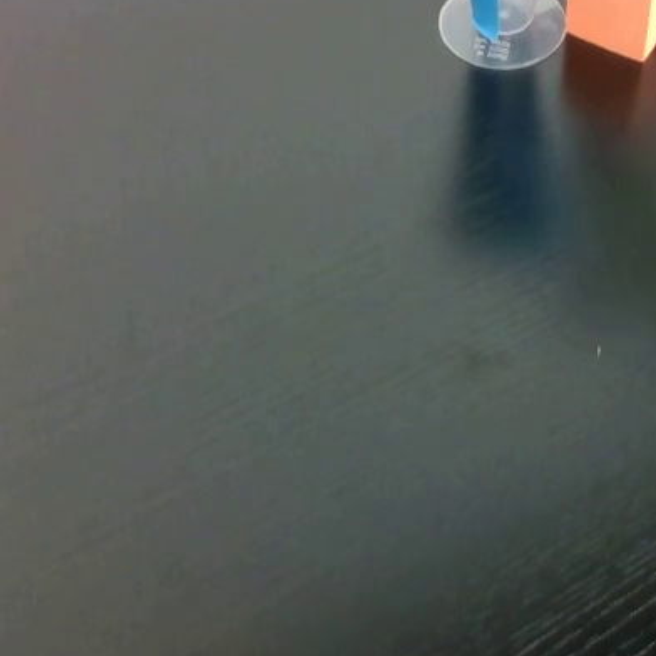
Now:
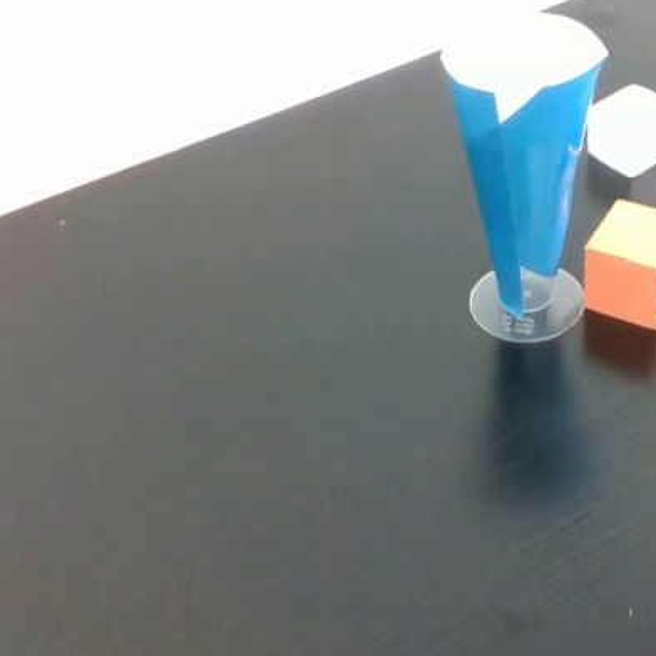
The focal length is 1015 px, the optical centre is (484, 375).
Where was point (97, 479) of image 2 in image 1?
[25, 195]
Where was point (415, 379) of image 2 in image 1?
[376, 104]
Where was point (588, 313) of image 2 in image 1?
[569, 39]
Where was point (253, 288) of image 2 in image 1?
out of view
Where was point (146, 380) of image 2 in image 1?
[75, 92]
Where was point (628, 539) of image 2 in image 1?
[600, 279]
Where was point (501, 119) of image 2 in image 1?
out of view
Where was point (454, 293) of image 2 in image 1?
[421, 13]
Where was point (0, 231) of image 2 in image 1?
out of view
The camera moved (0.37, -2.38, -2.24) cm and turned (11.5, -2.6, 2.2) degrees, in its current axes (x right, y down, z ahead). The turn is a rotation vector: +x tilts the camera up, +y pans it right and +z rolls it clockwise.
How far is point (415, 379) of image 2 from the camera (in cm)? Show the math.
Same point in image 1: (376, 104)
Lens distortion: small
Without the rotation = (376, 104) rotated by (-11.5, 2.6, -2.2) degrees = (419, 318)
Parallax in y = 318 - 379 = -61 px
Pixels from centre = 318 - 375 = -57 px
Depth = (focal length × move down - pixels from centre × move ahead) / parallax = (1015 × (-2.38) - (-57) × (-2.24)) / (-61) = (-2415.7 - 127.68) / (-61) = -2543.38 / (-61) = 41.7 cm
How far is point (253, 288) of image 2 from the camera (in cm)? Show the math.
Same point in image 1: out of view, so can't triangulate
Depth by eye ≈ 47.3 cm
